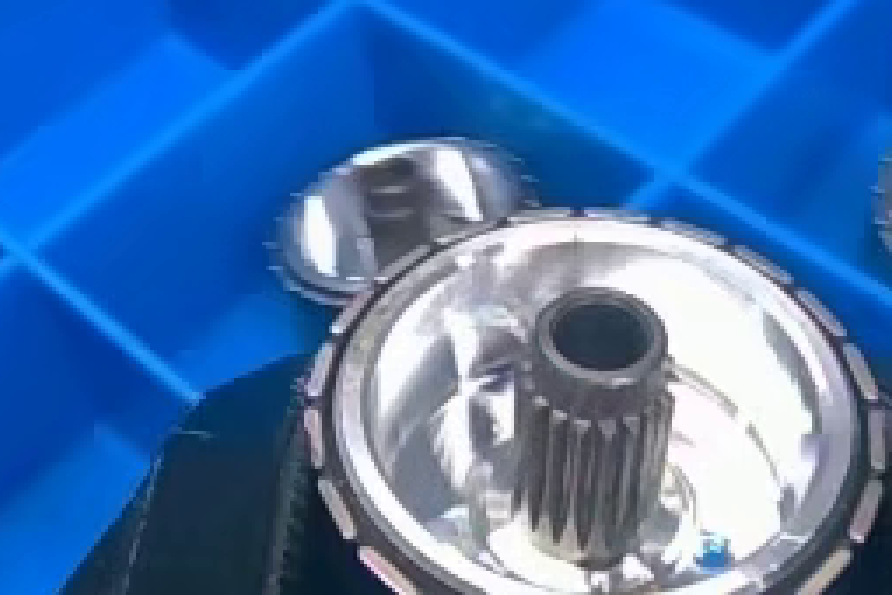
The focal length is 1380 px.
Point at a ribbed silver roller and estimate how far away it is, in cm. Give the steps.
Position in the image: (596, 446)
Edges: (341, 552), (882, 455)
Span in the image = √((882 − 341)² + (552 − 455)²) = 550 px
Physical span ≈ 3.2 cm
Distance from the camera = focal length × physical span ÷ span in the image = 1380 × 3.2 ÷ 550 = 8.0 cm
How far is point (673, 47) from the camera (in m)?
0.209
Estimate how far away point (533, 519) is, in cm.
8.0
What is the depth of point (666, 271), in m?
0.091
